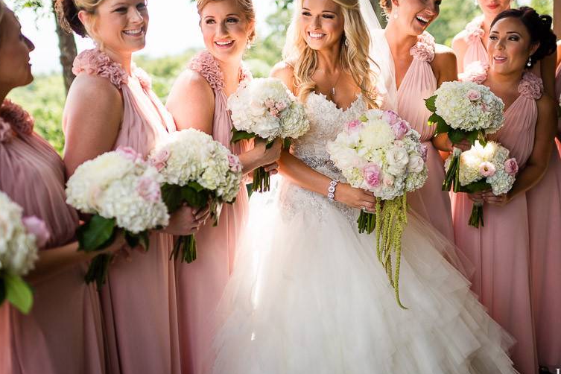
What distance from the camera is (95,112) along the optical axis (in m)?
2.86

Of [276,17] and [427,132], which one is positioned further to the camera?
[276,17]

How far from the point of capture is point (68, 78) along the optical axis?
510 cm

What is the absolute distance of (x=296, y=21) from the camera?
3753 millimetres

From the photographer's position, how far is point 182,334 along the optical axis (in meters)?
3.54

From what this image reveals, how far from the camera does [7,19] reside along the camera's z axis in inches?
95.7

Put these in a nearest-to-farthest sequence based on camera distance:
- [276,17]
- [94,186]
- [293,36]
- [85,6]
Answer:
[94,186], [85,6], [293,36], [276,17]

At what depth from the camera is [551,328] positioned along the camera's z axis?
4687mm

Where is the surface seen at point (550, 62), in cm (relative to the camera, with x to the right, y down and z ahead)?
(208, -96, 443)

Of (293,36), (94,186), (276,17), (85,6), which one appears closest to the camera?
(94,186)

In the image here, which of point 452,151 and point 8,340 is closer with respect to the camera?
point 8,340

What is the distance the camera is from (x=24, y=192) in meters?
2.46

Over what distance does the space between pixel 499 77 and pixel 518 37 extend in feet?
1.05

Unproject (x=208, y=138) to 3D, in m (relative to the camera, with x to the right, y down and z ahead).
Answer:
(-0.37, -0.25, 2.95)

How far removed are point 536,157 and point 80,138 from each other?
3.24 metres

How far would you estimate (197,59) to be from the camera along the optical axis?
3.45 m

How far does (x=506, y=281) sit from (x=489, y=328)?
75cm

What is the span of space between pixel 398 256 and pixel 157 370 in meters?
1.46

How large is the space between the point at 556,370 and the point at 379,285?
2.21m

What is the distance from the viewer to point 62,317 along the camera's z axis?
2646 millimetres

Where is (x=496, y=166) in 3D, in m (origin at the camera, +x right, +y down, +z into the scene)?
(1.50, -0.14, 4.00)

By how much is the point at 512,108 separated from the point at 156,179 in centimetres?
290

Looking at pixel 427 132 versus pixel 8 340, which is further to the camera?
pixel 427 132
